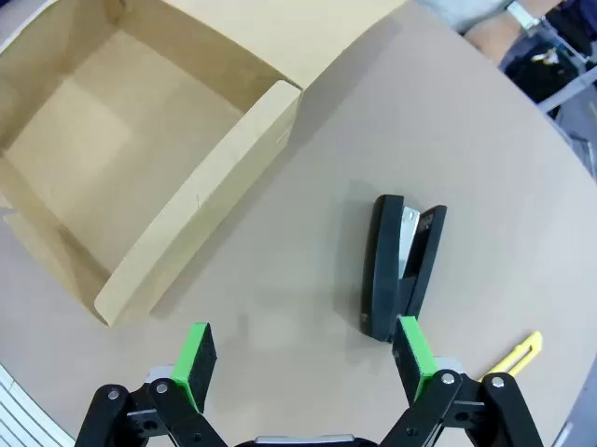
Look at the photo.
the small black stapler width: 5.3 centimeters
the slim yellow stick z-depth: 27.8 centimeters
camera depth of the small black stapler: 25.5 centimeters
